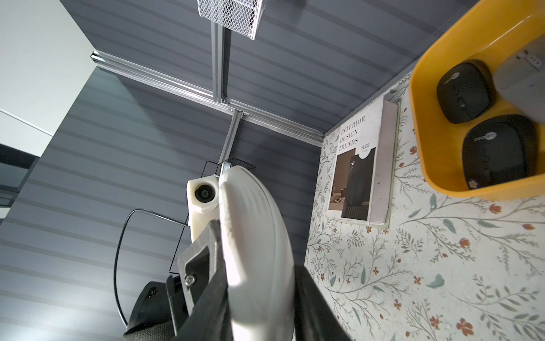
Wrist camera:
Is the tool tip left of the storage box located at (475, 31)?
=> Yes
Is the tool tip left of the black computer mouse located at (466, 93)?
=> Yes
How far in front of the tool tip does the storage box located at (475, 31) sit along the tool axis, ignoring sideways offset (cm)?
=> 25.9 centimeters
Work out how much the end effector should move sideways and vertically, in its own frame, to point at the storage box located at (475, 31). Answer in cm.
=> Right: 29.6 centimeters, then up: 12.7 centimeters
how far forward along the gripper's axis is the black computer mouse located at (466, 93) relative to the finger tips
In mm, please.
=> 232 millimeters
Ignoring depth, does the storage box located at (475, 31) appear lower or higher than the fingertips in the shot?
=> Higher
